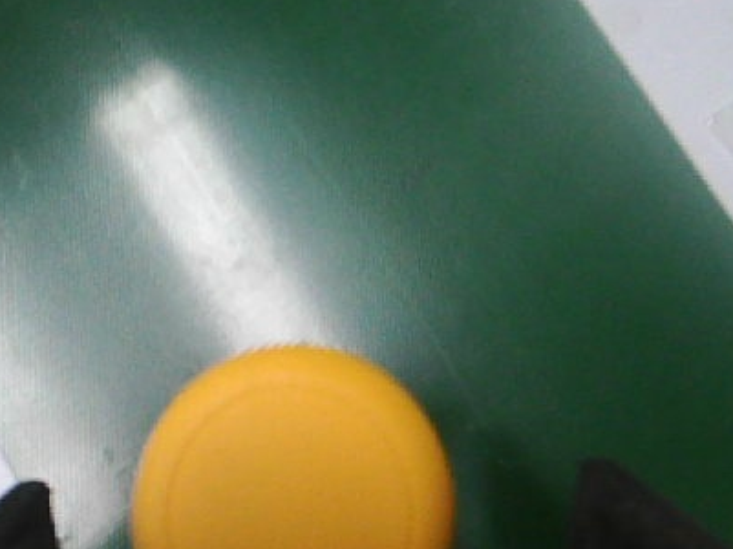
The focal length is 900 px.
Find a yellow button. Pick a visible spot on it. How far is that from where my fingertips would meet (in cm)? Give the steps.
Where the fingertips would meet: at (330, 542), depth ≈ 11.7 cm
Yellow button: at (295, 522), depth ≈ 9.2 cm
Forward = object depth - fingertip depth = 9.2 - 11.7 = -2.5 cm
Right of the fingertips ≈ -0.4 cm
Down from the fingertips ≈ -0.9 cm
Distance = √(forward² + right² + down²) = √((-2.5)² + (-0.4)² + (-0.9)²) = 2.7 cm
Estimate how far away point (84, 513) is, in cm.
17.8
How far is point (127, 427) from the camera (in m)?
0.18
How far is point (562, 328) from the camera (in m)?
0.18
